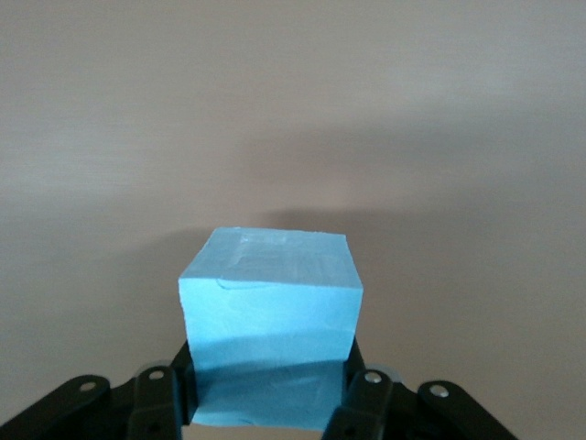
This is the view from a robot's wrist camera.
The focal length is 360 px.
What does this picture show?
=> A light blue block is held between the dark jaws of a gripper, in front of a plain greyish-beige surface with soft shadows.
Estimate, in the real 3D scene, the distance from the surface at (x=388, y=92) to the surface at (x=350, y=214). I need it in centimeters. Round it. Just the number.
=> 8
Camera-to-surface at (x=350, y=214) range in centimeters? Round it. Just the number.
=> 23
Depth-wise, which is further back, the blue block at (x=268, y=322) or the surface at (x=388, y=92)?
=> surface at (x=388, y=92)
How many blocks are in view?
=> Just one
